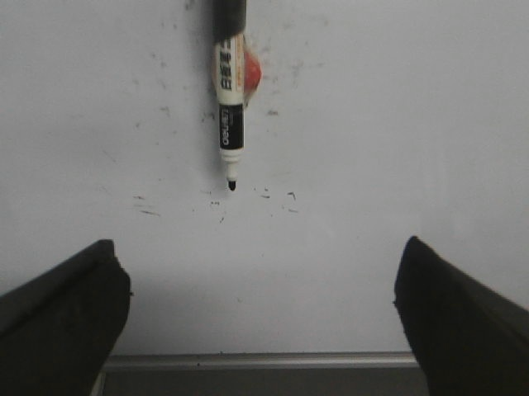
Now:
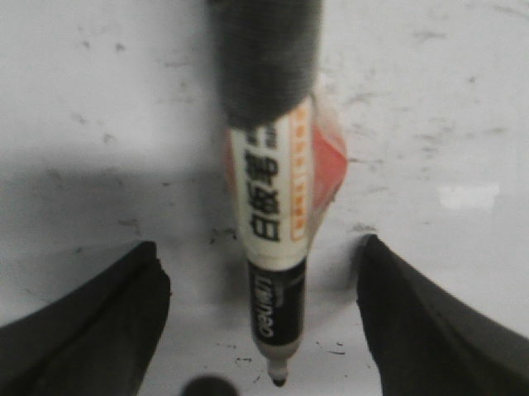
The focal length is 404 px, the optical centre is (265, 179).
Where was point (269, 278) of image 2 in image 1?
[227, 109]
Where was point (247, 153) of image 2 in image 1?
[220, 51]
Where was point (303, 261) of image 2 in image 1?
[241, 104]
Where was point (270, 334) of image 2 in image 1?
[227, 142]
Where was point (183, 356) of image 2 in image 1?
[182, 201]
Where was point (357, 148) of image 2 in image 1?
[266, 71]
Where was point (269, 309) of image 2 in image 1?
[227, 127]
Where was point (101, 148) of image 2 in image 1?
[160, 66]
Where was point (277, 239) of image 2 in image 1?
[230, 88]
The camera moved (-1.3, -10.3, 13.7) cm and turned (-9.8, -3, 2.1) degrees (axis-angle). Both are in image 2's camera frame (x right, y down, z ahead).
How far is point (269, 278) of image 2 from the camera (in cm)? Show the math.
In image 1: (227, 109)
Lens distortion: small
Corrected for the turn = (227, 109) rotated by (9.8, 3, -2.1) degrees = (243, 36)
Shift in y = 36 - 278 = -242 px
Pixels from centre = 36 - 179 = -143 px
Depth = (focal length * move down - pixels from centre * move ahead) / shift = (404 * (-10.3) - (-143) * 13.7) / (-242) = (-4161.2 - (-1959.1)) / (-242) = -2202.1 / (-242) = 9.1 cm
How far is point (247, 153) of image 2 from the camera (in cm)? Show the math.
In image 1: (220, 51)
Lens distortion: small
Corrected for the turn = (220, 51) rotated by (9.8, 3, -2.1) degrees = (233, -28)
Shift in y = -28 - 153 = -181 px
Pixels from centre = -28 - 179 = -207 px
Depth = (focal length * move down - pixels from centre * move ahead) / shift = (404 * (-10.3) - (-207) * 13.7) / (-181) = (-4161.2 - (-2835.9)) / (-181) = -1325.3 / (-181) = 7.3 cm
